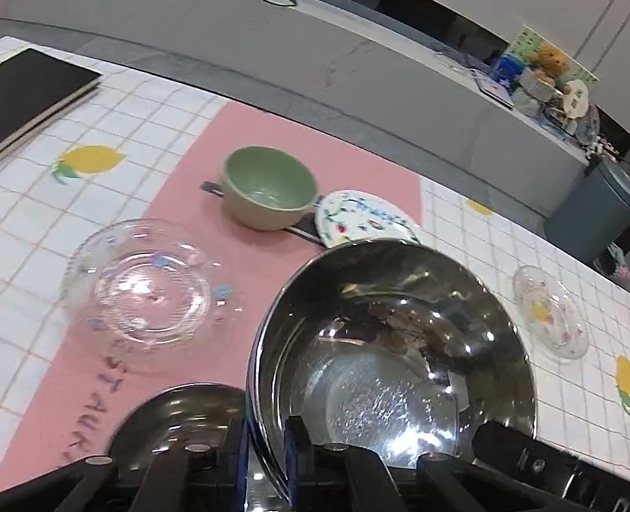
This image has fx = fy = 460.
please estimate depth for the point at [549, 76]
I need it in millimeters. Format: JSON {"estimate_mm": 1465}
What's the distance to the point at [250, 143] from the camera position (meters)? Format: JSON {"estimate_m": 0.550}
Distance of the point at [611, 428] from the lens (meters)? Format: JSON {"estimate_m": 0.475}
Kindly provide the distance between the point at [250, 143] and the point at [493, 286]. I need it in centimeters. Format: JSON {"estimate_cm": 34.9}
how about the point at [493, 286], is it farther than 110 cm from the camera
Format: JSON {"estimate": false}
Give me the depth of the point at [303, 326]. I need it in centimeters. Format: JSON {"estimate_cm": 18.3}
